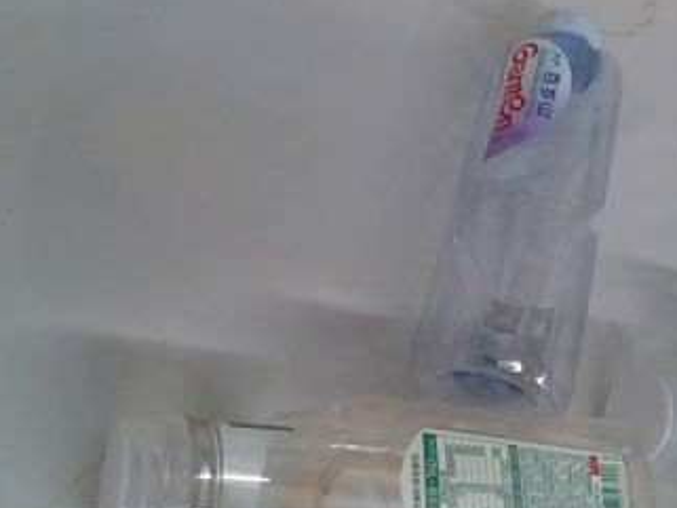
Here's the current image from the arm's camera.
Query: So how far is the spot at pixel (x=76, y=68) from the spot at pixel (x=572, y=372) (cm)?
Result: 19.9
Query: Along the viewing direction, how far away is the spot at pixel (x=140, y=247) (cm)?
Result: 27.8
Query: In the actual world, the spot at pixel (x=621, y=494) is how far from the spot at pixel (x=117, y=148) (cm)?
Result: 19.8
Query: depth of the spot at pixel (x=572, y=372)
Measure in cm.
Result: 26.9
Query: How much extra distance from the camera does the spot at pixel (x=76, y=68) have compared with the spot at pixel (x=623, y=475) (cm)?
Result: 4.7
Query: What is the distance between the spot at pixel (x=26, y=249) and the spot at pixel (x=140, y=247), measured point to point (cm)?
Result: 3.5
